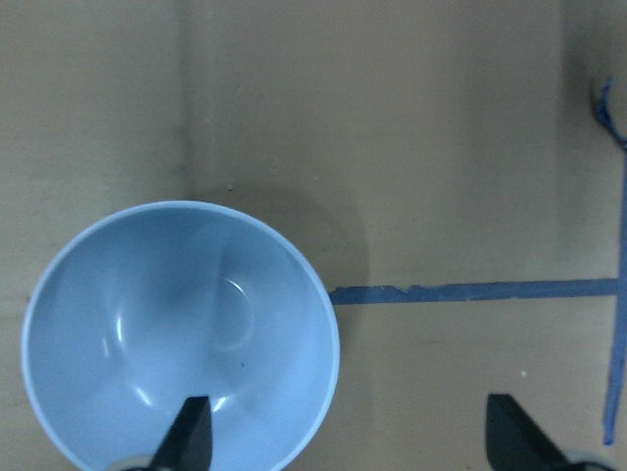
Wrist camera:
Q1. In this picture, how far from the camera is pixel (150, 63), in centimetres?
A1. approx. 25.5 centimetres

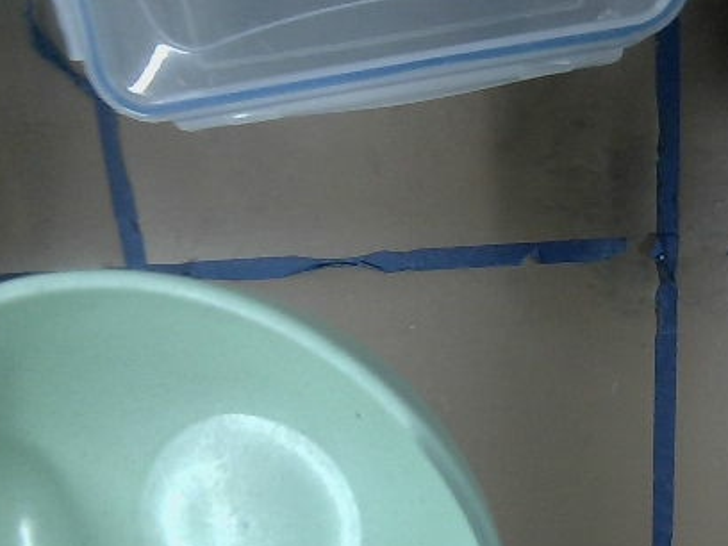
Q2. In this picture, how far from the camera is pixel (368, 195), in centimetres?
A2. approx. 36.6 centimetres

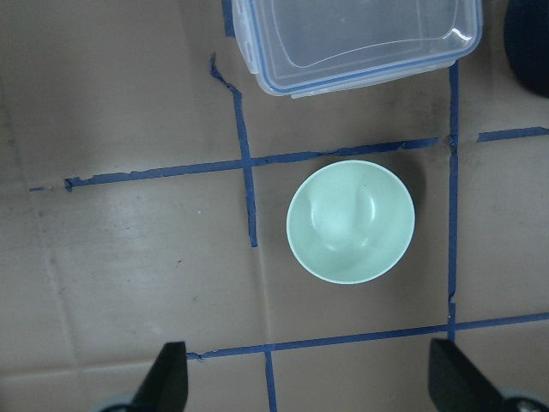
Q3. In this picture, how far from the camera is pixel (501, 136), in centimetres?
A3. approx. 45.3 centimetres

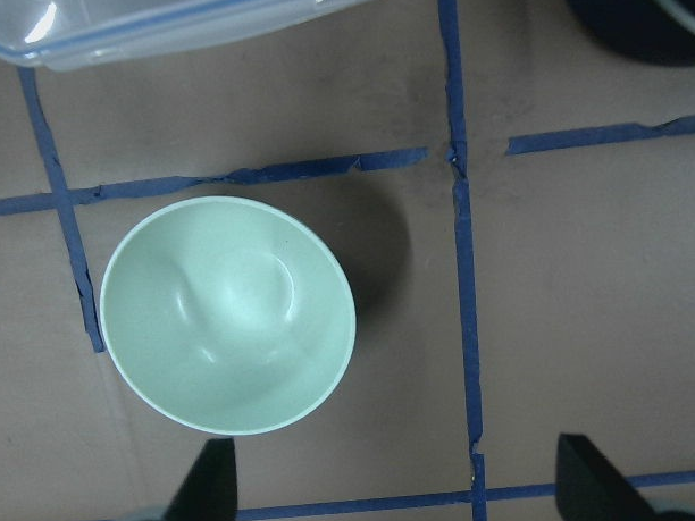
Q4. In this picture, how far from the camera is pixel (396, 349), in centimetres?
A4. approx. 33.8 centimetres

